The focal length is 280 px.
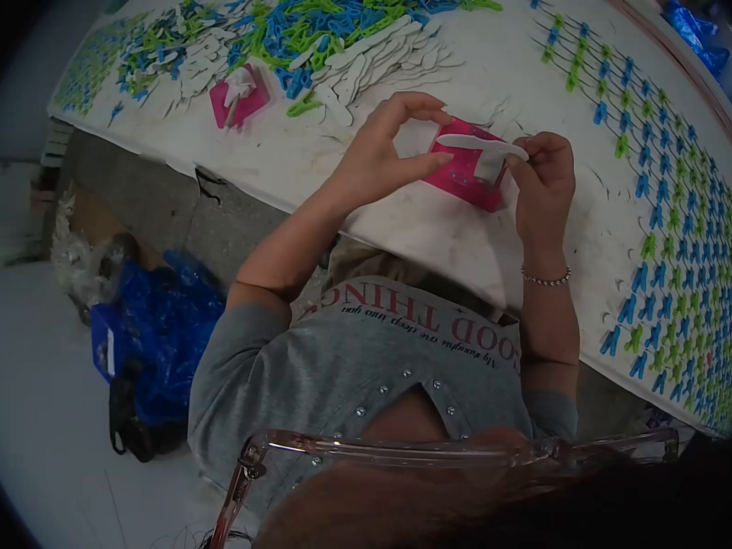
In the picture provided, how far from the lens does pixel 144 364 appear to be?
109.1 centimetres

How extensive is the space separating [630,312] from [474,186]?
35.1 centimetres

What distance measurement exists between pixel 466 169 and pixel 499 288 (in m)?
0.17

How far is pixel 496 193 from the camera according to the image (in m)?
0.34

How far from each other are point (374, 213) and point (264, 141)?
0.22m

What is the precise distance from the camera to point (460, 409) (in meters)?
0.20

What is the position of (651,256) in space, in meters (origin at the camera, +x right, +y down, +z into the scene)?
(0.485, -0.036, 0.291)

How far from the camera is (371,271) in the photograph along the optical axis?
462 millimetres

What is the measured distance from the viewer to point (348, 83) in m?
0.35

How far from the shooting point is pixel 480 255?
1.193ft

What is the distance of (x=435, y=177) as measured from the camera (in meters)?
0.34

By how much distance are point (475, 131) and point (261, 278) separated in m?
0.33

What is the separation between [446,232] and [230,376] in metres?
0.31

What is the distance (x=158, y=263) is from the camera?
4.086ft

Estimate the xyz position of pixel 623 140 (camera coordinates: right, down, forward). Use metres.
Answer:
(0.439, -0.240, 0.287)

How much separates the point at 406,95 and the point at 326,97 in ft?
0.71

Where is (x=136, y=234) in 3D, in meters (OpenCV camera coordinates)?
(-1.470, -0.265, 1.342)

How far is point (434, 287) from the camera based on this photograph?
45.5cm
